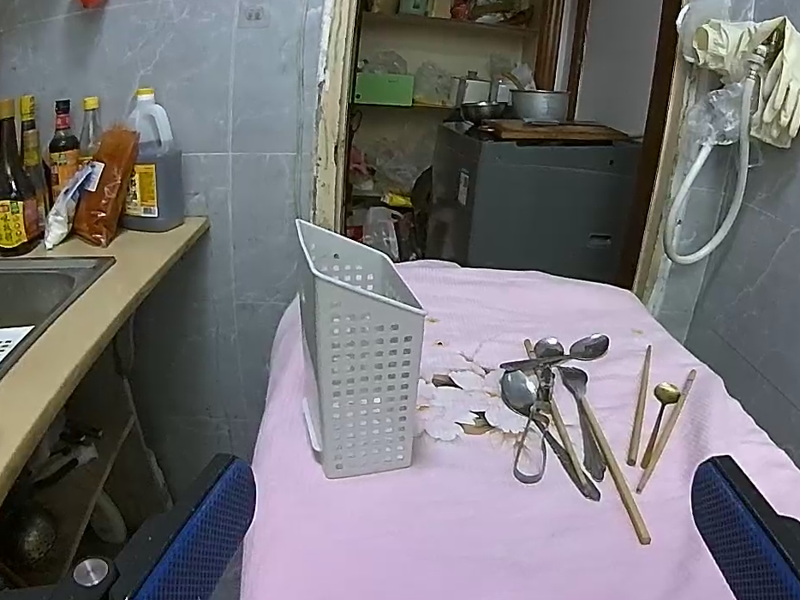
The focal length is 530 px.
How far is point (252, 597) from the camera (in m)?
0.269
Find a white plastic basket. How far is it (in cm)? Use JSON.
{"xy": [361, 317], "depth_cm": 32.7}
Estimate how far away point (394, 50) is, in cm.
203.9
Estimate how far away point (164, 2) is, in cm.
70.8
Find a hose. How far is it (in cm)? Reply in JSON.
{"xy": [755, 57], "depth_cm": 78.8}
